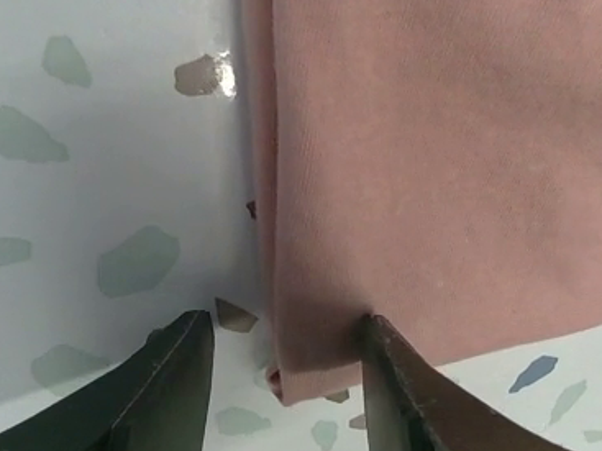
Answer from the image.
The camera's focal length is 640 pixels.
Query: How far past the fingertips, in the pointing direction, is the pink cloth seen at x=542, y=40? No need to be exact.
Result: About 0.03 metres.
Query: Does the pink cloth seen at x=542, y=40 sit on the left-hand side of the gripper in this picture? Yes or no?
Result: No.
